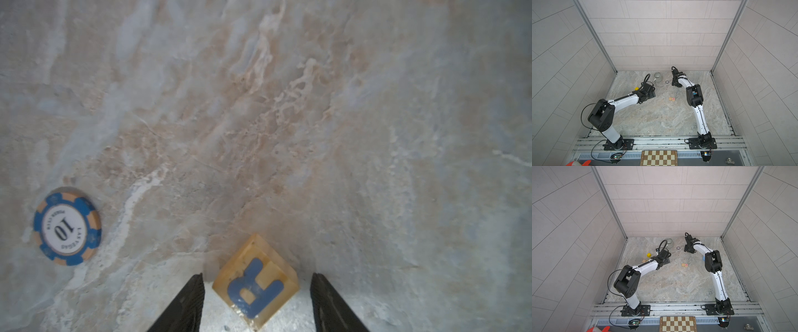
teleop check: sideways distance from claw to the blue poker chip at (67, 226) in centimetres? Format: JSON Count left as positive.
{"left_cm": 10.7}
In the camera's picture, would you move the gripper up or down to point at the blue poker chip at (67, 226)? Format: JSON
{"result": "up"}
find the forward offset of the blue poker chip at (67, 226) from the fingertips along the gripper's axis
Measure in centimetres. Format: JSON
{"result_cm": 2.4}
